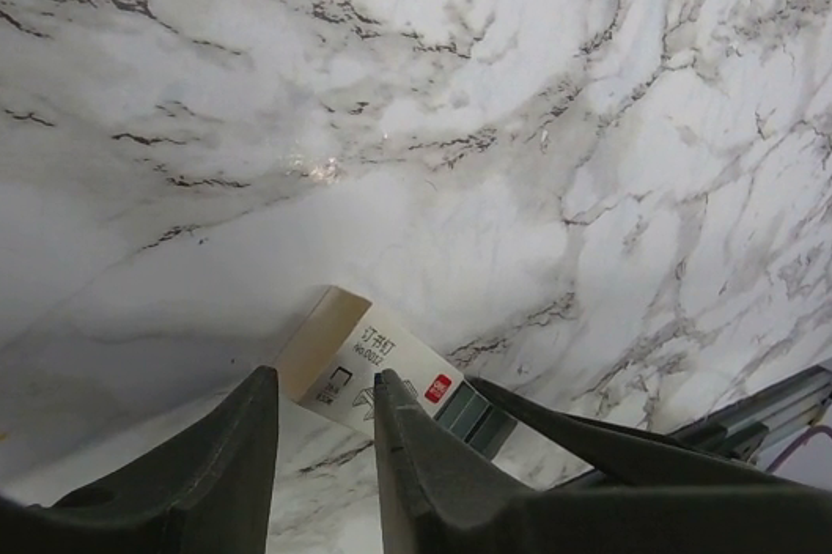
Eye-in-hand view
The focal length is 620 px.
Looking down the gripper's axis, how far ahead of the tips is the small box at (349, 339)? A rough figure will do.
1 centimeter
